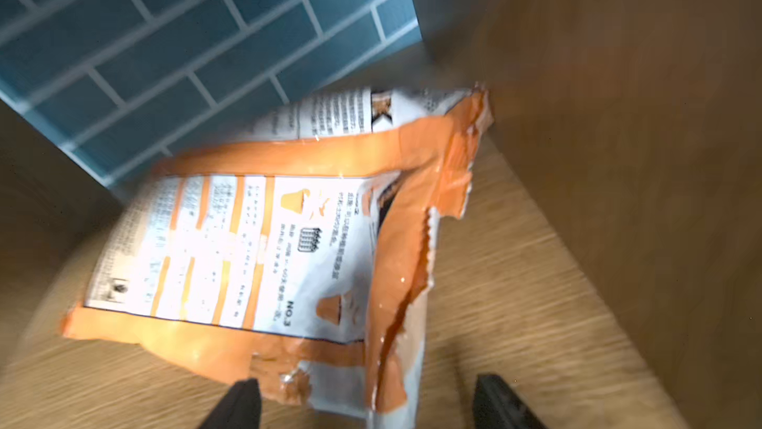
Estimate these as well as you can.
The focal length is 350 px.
### Follow the gripper's pointing line: does it get within 0.015 m of the orange-white bag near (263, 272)? (Y/N)
N

### Checking: how far is the orange-white bag from my camera right now, in m?
0.139

